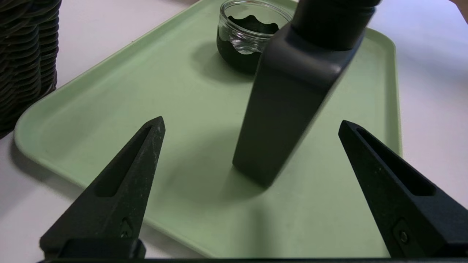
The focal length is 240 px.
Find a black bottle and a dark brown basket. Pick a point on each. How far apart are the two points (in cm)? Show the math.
Black bottle: pixel (311, 49), depth ≈ 10.1 cm
Dark brown basket: pixel (28, 15), depth ≈ 12.0 cm
Offset across the image ≈ 14.1 cm
Depth offset = 12.0 - 10.1 = 1.9 cm
Distance = sqrt(offset across the image^2 + depth offset^2) = sqrt(14.1^2 + 1.9^2) = 14.2 cm
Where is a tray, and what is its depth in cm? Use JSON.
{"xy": [166, 77], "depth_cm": 23.1}
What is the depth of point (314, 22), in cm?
9.8
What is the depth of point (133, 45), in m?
0.243
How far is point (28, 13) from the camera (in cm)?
12.0
